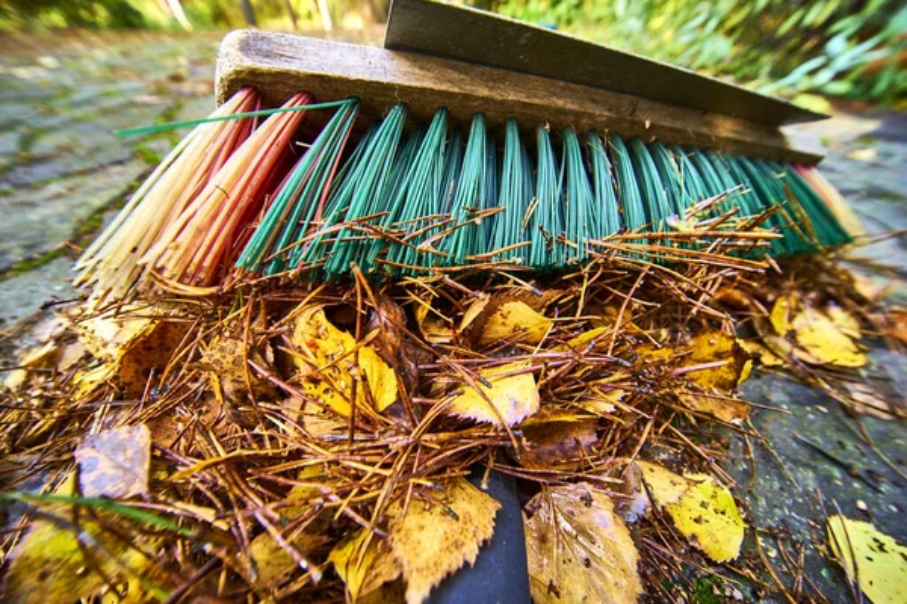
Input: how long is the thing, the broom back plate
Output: Roughly 35.0 centimeters
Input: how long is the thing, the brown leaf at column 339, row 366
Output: Roughly 5.3 centimeters
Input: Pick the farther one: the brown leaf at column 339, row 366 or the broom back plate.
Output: The broom back plate
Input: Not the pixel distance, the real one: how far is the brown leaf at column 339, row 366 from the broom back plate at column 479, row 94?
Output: Roughly 17.5 centimeters
